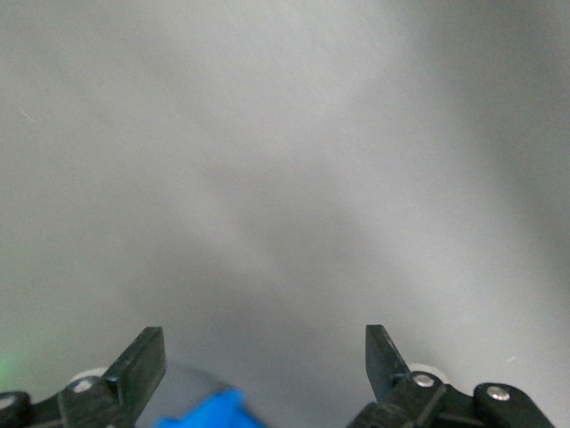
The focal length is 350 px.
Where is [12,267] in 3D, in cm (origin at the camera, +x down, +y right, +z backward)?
(6.1, -34.4, -42.6)

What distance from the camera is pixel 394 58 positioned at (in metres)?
0.321

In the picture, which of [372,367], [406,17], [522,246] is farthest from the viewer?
[522,246]

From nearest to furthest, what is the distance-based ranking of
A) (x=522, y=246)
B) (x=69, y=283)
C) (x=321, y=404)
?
(x=522, y=246) → (x=69, y=283) → (x=321, y=404)

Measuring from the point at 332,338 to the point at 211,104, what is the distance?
303mm

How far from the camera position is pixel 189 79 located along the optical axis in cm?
34.1

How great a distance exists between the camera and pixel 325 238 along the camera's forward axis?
383 millimetres

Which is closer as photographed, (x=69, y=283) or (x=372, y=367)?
(x=372, y=367)

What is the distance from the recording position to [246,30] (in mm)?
324

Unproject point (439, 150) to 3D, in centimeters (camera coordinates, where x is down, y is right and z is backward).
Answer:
(-6.8, 15.2, -34.4)

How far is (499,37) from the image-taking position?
30.8 cm

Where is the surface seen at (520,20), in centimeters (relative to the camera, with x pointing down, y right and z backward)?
(-17.4, 20.6, -30.3)

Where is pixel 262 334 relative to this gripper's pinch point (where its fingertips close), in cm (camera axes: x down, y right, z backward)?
(8.3, -2.1, -26.5)

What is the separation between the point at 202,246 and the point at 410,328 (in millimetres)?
264

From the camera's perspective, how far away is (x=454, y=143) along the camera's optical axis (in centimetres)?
34.0

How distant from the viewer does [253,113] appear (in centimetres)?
34.7

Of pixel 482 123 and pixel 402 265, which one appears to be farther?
pixel 402 265

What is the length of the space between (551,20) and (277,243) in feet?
1.077

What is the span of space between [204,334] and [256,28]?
0.354 meters

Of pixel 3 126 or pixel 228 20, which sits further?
pixel 3 126

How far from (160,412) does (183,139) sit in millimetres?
384

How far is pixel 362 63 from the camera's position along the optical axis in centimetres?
32.5

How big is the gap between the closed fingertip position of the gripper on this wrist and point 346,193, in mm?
231

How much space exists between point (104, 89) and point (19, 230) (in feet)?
0.680

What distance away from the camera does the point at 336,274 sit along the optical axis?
0.396m

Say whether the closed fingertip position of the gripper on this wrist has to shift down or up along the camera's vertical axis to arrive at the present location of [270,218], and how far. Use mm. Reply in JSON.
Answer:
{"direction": "up", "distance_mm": 61}

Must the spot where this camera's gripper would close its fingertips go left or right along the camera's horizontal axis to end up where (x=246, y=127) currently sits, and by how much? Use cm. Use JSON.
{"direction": "left", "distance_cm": 3.2}
